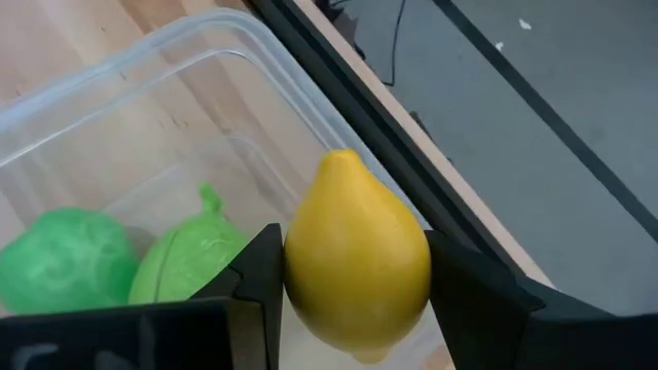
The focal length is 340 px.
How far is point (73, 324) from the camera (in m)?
0.035
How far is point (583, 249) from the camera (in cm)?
116.3
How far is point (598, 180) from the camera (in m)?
1.247
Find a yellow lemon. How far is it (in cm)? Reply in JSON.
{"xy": [358, 250], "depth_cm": 8.5}
